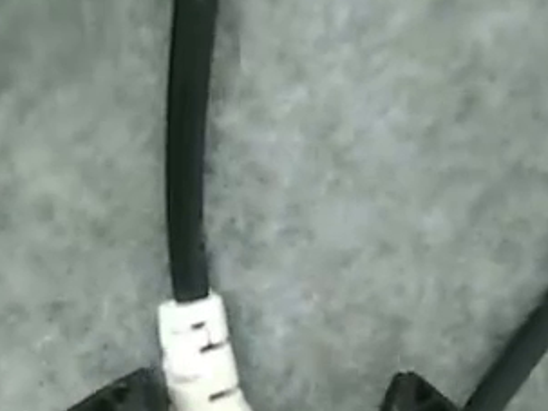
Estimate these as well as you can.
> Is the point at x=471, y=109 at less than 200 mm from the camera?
Yes.
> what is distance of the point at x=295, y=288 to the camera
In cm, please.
Approx. 12.5 cm.
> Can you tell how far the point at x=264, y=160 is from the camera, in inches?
Approx. 4.6 in.
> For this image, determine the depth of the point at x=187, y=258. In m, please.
Approx. 0.117 m.
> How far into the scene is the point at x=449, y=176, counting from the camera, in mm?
Approx. 125 mm.
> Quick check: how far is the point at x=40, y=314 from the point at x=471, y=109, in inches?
Approx. 2.7 in.
